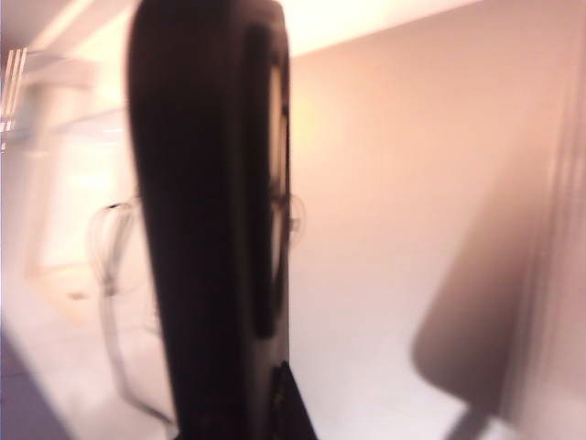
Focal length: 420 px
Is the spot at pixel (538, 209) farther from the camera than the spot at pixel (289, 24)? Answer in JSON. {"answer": false}
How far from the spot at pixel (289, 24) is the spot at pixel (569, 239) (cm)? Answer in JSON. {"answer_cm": 23.8}
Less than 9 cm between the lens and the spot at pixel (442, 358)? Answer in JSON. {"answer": false}
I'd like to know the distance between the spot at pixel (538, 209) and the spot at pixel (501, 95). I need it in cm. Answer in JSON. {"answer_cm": 5.1}
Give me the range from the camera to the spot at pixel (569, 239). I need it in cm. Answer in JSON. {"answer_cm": 15.4}
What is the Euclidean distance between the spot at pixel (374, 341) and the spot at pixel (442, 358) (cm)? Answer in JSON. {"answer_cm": 3.6}
